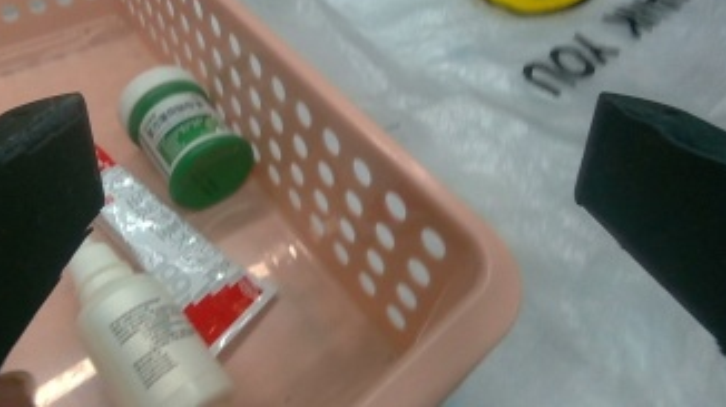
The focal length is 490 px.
(1) If each object's y is its pixel distance from the top edge of the image, which is nearer zero, the red-and-white tube or the green-capped jar?
Solution: the green-capped jar
(2) If this photo were mirrored left to right, would the green-capped jar end up on the right half?
Solution: yes
